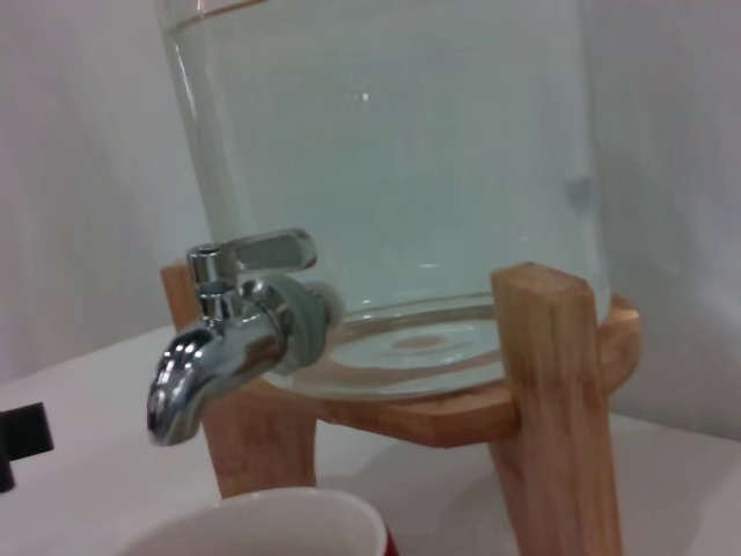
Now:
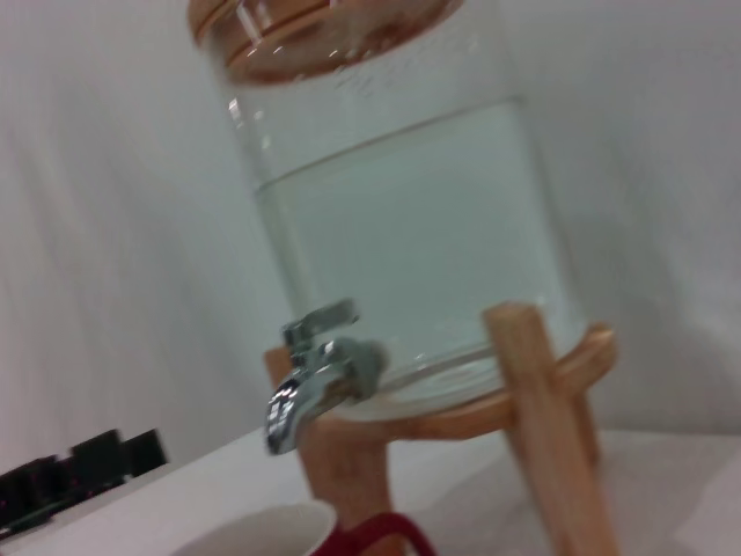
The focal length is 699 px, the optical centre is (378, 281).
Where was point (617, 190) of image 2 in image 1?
[656, 118]
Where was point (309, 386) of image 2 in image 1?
[224, 345]
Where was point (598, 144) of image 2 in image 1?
[645, 52]
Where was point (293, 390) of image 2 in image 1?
[198, 349]
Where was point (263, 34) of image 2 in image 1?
out of view
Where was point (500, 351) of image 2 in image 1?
[514, 333]
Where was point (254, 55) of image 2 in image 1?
out of view
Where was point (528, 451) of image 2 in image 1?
[525, 472]
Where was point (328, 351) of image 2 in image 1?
[256, 291]
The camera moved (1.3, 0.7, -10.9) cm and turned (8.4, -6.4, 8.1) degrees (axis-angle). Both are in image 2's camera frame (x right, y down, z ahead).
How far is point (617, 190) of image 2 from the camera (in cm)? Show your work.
In image 1: (656, 118)
Lens distortion: small
Without the rotation = (656, 118) rotated by (-8.4, 6.4, -8.1) degrees = (722, 174)
Disparity in x = 722 - 617 = 105 px
Pixels from centre = 722 - 378 = 344 px
Depth = (focal length × move right - pixels from centre × move ahead) / disparity = (699 × 1.3 - 344 × (-10.9)) / 105 = (908.7 - (-3749.6)) / 105 = 4658.3 / 105 = 44.4 cm
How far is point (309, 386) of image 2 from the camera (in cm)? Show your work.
In image 1: (224, 345)
Lens distortion: small
Without the rotation = (224, 345) rotated by (-8.4, 6.4, -8.1) degrees = (319, 464)
Disparity in y = 464 - 386 = 78 px
Pixels from centre = 464 - 281 = 183 px
Depth = (focal length × move down - pixels from centre × move ahead) / disparity = (699 × 0.7 - 183 × (-10.9)) / 78 = (489.3 - (-1994.7)) / 78 = 2484 / 78 = 31.8 cm
